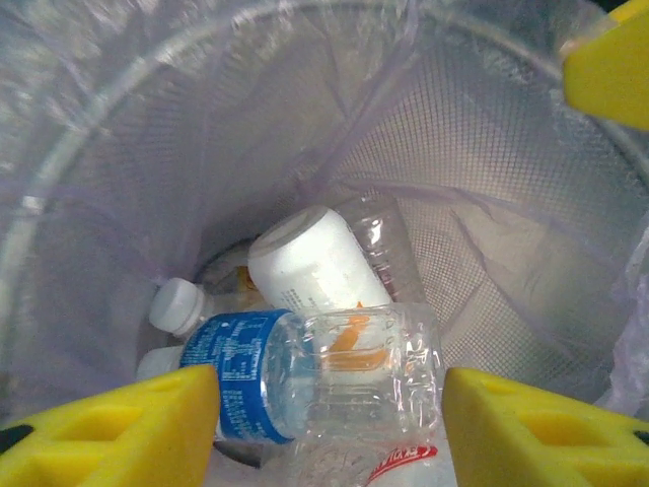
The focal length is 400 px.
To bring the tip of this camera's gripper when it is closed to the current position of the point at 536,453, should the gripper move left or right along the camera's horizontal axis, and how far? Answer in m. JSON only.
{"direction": "right", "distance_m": 0.029}

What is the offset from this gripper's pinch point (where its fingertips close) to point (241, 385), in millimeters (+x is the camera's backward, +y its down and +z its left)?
(-76, 27, 37)

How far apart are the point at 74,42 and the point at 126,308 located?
0.373 ft

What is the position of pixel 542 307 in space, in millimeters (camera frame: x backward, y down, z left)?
(-230, 38, -128)

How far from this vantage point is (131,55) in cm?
10.7

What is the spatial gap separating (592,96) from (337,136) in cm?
13.9

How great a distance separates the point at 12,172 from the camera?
3.57 inches

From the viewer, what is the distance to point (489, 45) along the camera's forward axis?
16.8cm

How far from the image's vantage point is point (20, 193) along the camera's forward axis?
0.306 ft

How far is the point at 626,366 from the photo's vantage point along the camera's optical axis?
0.17 m

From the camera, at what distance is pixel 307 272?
8.32 inches

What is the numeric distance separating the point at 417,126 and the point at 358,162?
0.05 meters

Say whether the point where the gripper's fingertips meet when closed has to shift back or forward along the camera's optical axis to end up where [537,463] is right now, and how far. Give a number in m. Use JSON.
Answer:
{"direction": "back", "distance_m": 0.039}

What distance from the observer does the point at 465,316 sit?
0.932 feet

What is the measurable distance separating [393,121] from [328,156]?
47mm

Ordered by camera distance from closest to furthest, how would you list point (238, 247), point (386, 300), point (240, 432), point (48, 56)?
1. point (48, 56)
2. point (240, 432)
3. point (386, 300)
4. point (238, 247)

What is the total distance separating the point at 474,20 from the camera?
160mm

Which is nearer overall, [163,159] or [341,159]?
[163,159]

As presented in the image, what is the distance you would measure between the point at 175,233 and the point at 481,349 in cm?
21.4

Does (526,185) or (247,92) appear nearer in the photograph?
(247,92)

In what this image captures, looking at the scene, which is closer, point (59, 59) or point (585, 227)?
point (59, 59)

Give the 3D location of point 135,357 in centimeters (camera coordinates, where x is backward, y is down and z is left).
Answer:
(-19.5, 5.7, 9.4)

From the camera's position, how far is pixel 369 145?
0.24 meters

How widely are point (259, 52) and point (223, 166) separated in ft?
0.21

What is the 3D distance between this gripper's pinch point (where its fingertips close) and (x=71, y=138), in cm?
9.1

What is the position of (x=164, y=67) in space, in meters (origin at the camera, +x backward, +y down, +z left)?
(-0.116, -0.052, 0.047)

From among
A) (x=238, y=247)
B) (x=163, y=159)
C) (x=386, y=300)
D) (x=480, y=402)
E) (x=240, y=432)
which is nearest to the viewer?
(x=480, y=402)
